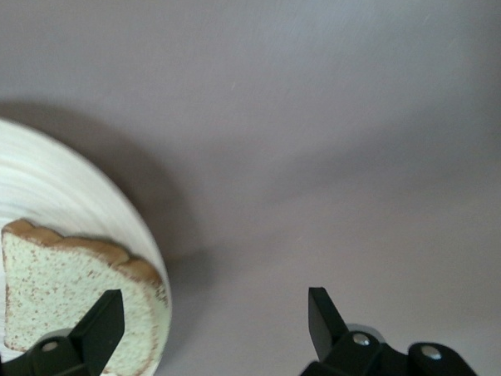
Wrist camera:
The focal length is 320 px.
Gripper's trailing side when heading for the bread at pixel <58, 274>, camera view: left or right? Right
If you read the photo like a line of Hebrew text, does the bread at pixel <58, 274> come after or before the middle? After
